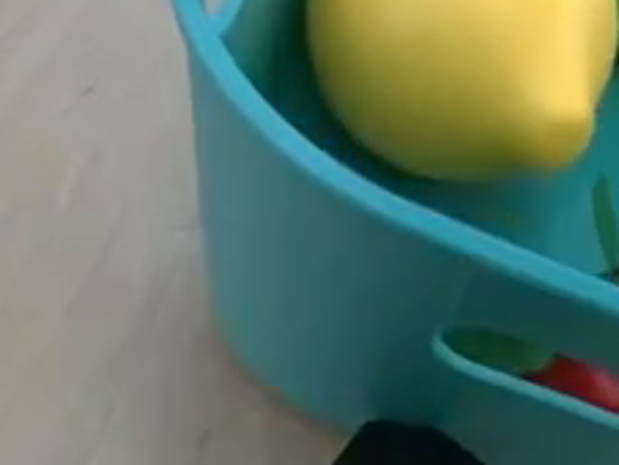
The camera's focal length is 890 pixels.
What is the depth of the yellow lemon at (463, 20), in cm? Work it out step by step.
Physical size ≈ 4.1 cm
Edge pixels: (308, 20), (614, 20)
Size in the image = 614 − 308 = 306 px
Distance from the camera = focal length × physical size ÷ size in the image = 890 × 4.1 ÷ 306 = 11.9 cm
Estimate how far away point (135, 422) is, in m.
0.118
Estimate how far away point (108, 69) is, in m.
0.145
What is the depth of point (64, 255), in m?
0.127
